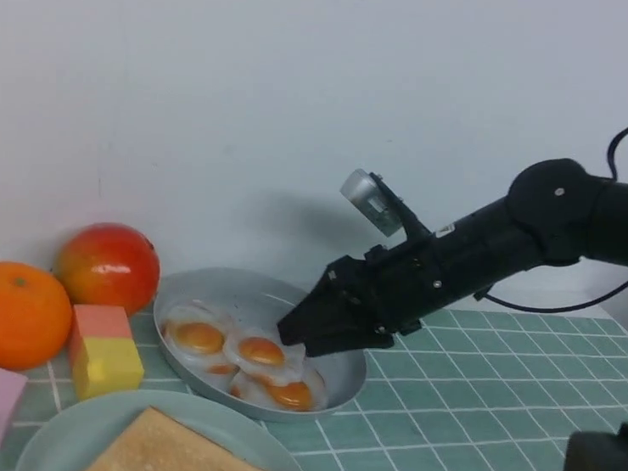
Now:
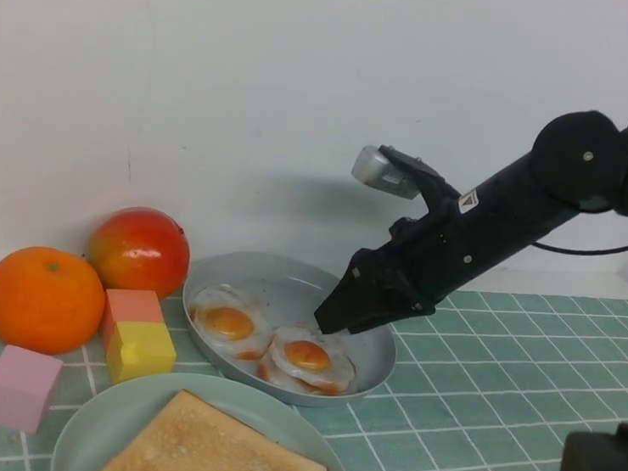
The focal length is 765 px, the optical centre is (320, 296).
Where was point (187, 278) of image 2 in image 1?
[158, 294]
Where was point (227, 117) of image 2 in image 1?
[199, 134]
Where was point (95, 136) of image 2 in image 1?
[65, 150]
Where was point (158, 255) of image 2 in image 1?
[127, 270]
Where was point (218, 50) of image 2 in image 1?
[190, 67]
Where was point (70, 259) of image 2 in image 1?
[37, 274]
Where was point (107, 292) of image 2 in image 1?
[74, 307]
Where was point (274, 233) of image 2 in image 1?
[245, 250]
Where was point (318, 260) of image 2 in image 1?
[290, 277]
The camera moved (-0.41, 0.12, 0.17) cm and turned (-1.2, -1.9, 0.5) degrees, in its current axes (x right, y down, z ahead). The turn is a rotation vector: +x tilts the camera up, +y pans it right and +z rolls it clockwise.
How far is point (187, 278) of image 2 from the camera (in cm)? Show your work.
Match in image 1: (158, 294)
Lens distortion: small
Corrected for the turn = (158, 294) rotated by (1.2, 1.9, -0.5) degrees = (184, 279)
Shift in x = 184 - 187 = -3 px, too small to triangulate
Depth by eye ≈ 63.9 cm
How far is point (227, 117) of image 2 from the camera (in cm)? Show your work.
Match in image 1: (199, 134)
Lens distortion: small
Corrected for the turn = (199, 134) rotated by (1.2, 1.9, -0.5) degrees = (223, 119)
Shift in x = 223 - 227 = -4 px, too small to triangulate
Depth by eye ≈ 60.7 cm
